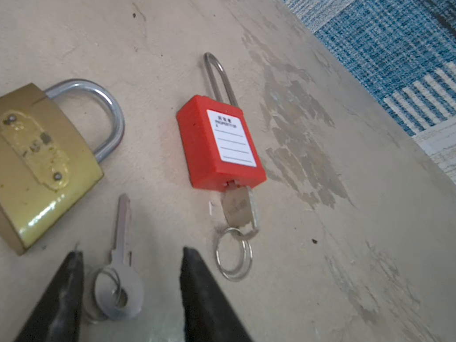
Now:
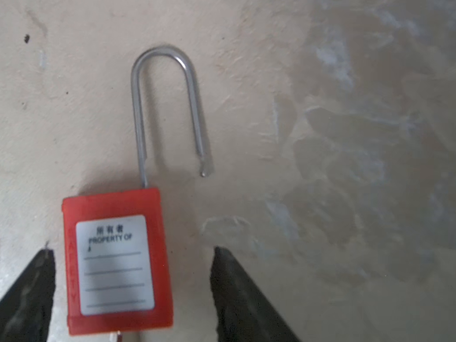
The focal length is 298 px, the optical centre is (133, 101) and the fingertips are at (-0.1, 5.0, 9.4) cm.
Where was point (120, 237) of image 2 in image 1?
[230, 125]
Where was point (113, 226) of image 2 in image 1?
[226, 118]
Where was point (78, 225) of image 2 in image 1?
[207, 110]
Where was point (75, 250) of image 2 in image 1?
[210, 123]
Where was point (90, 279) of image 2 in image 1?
[220, 141]
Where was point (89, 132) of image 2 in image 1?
[177, 81]
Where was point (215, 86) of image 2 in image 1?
[235, 88]
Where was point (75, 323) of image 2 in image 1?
[218, 164]
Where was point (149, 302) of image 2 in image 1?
[253, 163]
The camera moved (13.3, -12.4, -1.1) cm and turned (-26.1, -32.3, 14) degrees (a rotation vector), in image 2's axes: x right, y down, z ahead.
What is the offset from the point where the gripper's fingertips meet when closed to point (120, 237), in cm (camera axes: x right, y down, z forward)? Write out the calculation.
Match in image 1: (230, 125)
Lens distortion: small
Without the rotation = (230, 125) rotated by (26.1, 32.3, -14) degrees = (510, -120)
Parallax in x = 510 - 120 = 390 px
Pixels from centre = 510 - 133 = 377 px
Depth = (focal length * move right - pixels from centre * move ahead) / parallax = (298 * 13.3 - 377 * (-1.1)) / 390 = (3963.4 - (-414.7)) / 390 = 4378.1 / 390 = 11.2 cm
Right of the camera ~ -0.5 cm
Down from the camera ~ 4.8 cm
Offset = (right, down, depth) - fingertips = (-0.5, 4.8, 11.2) - (-0.1, 5.0, 9.4) = (-0.4, -0.2, 1.8) cm
Between the fingers? no
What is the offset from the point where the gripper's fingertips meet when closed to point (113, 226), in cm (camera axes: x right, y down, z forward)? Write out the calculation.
Match in image 1: (226, 118)
Lens distortion: small
Without the rotation = (226, 118) rotated by (26.1, 32.3, -14) degrees = (501, -129)
Parallax in x = 501 - 113 = 388 px
Pixels from centre = 501 - 133 = 368 px
Depth = (focal length * move right - pixels from centre * move ahead) / parallax = (298 * 13.3 - 368 * (-1.1)) / 388 = (3963.4 - (-404.8)) / 388 = 4368.2 / 388 = 11.3 cm
Right of the camera ~ -0.8 cm
Down from the camera ~ 4.4 cm
Offset = (right, down, depth) - fingertips = (-0.8, 4.4, 11.3) - (-0.1, 5.0, 9.4) = (-0.7, -0.6, 1.9) cm
Between the fingers? no
